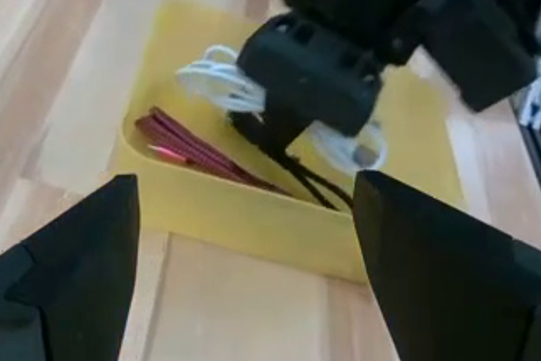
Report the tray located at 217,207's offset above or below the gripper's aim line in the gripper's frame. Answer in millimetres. down by 87
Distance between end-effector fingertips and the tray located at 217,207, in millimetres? 167
